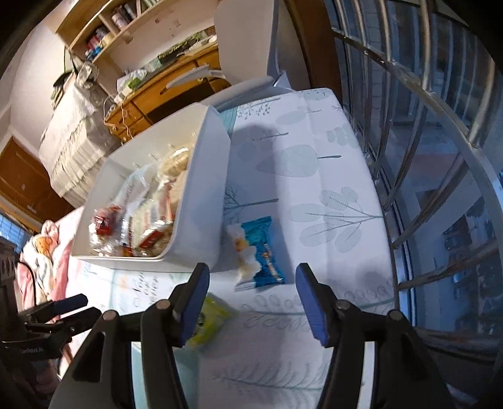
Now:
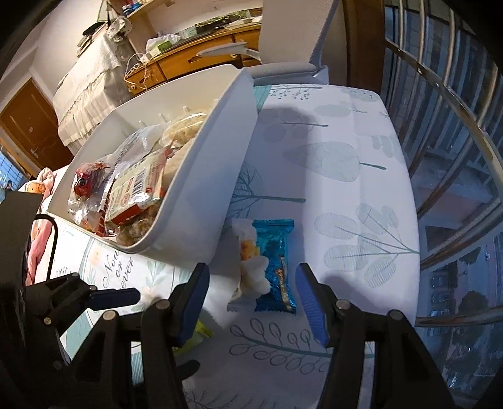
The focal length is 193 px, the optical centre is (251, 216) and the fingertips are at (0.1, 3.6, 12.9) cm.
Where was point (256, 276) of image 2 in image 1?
[249, 260]
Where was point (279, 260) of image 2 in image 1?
[263, 246]
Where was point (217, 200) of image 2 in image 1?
[213, 214]
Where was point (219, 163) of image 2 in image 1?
[207, 188]
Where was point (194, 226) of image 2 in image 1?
[201, 237]
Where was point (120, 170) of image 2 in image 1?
[133, 208]
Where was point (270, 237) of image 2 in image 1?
[255, 232]
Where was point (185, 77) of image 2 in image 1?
[164, 121]
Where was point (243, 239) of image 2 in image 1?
[236, 238]
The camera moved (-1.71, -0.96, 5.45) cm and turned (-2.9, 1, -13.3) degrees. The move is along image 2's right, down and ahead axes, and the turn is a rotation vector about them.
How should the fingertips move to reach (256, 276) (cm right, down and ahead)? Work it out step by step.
Same point in image 1: (249, 260)
Lens distortion: small
Corrected for the turn = (249, 260) rotated by (2.9, -1, 13.3) degrees = (237, 248)
Disparity in y = 248 - 276 = -28 px
Pixels from centre = 248 - 216 = 32 px
Depth = (focal length · move down - pixels from centre · move ahead) / disparity = (193 · (-0.96) - 32 · 5.45) / (-28) = (-185.28 - 174.4) / (-28) = -359.68 / (-28) = 12.8 cm
Right of the camera = (x - centre x) · depth / focal length = (256 - 251) · 12.8 / 193 = 0.3 cm
Down from the camera = (y - centre y) · depth / focal length = (276 - 216) · 12.8 / 193 = 4.0 cm
From the fingertips = (right, down, depth) - fingertips = (0.3, 4.0, 12.8) - (0.1, 3.6, 12.9) = (0.2, 0.4, -0.1) cm
Between the fingers? yes
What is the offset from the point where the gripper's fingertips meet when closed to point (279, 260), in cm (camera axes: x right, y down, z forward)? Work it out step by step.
Same point in image 1: (263, 246)
Lens distortion: small
Corrected for the turn = (263, 246) rotated by (2.9, -1, 13.3) degrees = (254, 238)
Disparity in x = 254 - 279 = -25 px
Pixels from centre = 254 - 251 = 3 px
Depth = (focal length · move right - pixels from centre · move ahead) / disparity = (193 · (-1.71) - 3 · 5.45) / (-25) = (-330.03 - 16.35) / (-25) = -346.38 / (-25) = 13.9 cm
Right of the camera = (x - centre x) · depth / focal length = (279 - 251) · 13.9 / 193 = 2.0 cm
Down from the camera = (y - centre y) · depth / focal length = (260 - 216) · 13.9 / 193 = 3.2 cm
From the fingertips = (right, down, depth) - fingertips = (2.0, 3.2, 13.9) - (0.1, 3.6, 12.9) = (1.9, -0.4, 1.0) cm
Between the fingers? maybe
